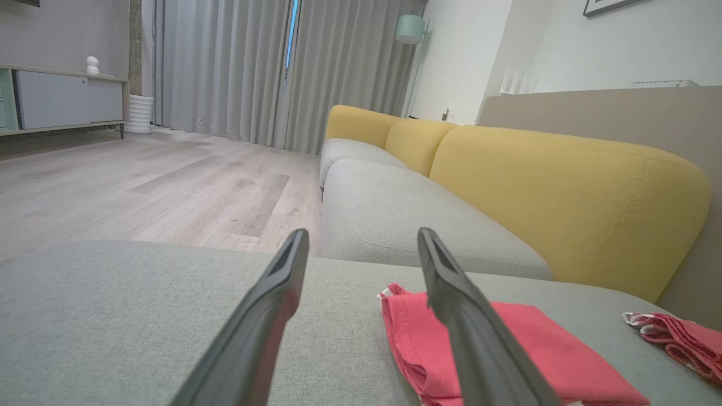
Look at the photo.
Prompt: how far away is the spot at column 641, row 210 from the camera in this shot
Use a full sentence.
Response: From where the picture was taken, the spot at column 641, row 210 is about 0.60 m away.

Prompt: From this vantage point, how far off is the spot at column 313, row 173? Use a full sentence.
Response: Measured from the camera, the spot at column 313, row 173 is 2.56 m away.

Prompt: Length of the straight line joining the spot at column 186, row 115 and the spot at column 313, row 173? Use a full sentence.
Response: The distance separating the spot at column 186, row 115 and the spot at column 313, row 173 is roughly 1.93 m.

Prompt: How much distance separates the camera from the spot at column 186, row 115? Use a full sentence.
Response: The spot at column 186, row 115 sits 3.22 m from the camera.

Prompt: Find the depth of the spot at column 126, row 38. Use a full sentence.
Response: From where the picture was taken, the spot at column 126, row 38 is about 2.43 m away.

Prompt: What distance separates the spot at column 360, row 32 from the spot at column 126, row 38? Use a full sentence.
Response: distance from the spot at column 360, row 32 to the spot at column 126, row 38 is roughly 2.36 m

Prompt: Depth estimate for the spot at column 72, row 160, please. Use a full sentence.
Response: Along the camera's viewing axis, the spot at column 72, row 160 is 1.57 m out.

